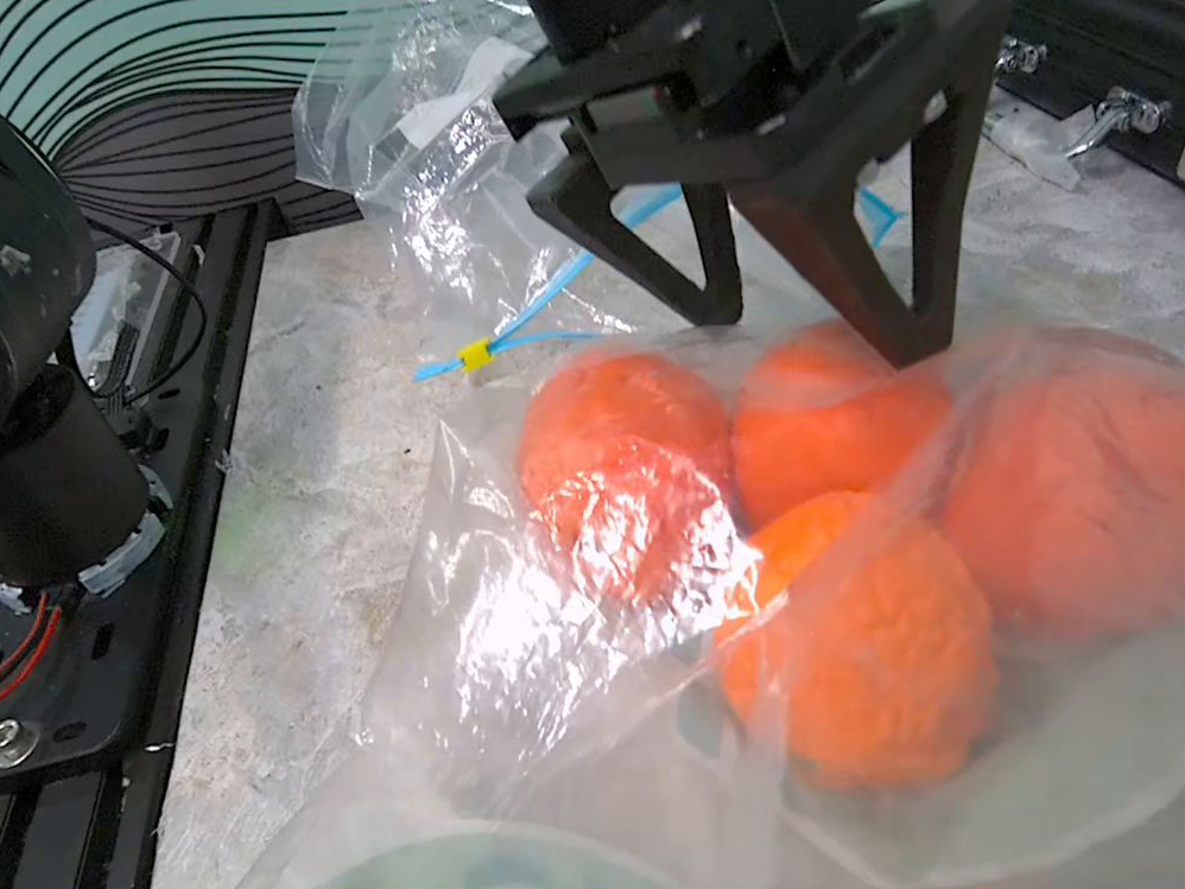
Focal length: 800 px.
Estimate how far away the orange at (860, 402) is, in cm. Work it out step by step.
Real size ≈ 5.8 cm
Edge pixels: (734, 442), (942, 377)
Apparent size = √((942 - 734)² + (442 - 377)²) = 218 px
Depth = focal length · real size / apparent size = 800 · 5.8 / 218 = 21.3 cm
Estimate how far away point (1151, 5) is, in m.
0.39
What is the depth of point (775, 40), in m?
0.16
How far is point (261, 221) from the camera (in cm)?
52.3
